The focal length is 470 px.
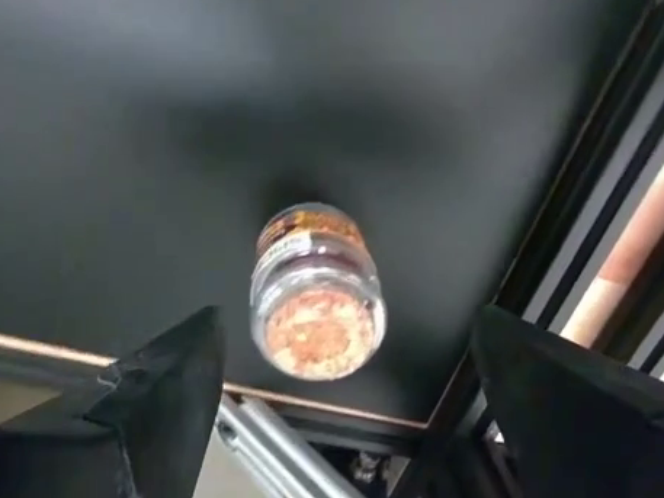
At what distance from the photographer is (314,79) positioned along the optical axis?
16.7 centimetres

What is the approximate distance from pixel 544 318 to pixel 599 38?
0.111 meters

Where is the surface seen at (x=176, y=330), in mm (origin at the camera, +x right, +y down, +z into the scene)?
(-30, 16, 91)

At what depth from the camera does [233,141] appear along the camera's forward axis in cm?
17.5

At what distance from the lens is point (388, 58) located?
0.165 meters

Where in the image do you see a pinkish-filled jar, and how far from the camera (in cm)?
(318, 288), 13.3 cm

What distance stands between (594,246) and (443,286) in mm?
62

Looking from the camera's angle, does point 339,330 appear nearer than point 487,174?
Yes

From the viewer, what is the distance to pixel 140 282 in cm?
19.9

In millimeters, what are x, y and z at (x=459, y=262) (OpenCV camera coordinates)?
(55, 6, 205)

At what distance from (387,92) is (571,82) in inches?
2.65

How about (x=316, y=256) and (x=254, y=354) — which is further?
(x=254, y=354)

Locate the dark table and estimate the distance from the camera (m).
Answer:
(71,137), 0.169 m

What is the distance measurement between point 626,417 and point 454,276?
0.479 feet

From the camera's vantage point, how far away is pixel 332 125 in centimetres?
17.5

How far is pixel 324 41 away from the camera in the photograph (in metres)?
0.161

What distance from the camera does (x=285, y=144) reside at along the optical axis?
0.580 feet

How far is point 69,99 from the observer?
16.3 cm

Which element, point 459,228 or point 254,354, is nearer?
point 459,228
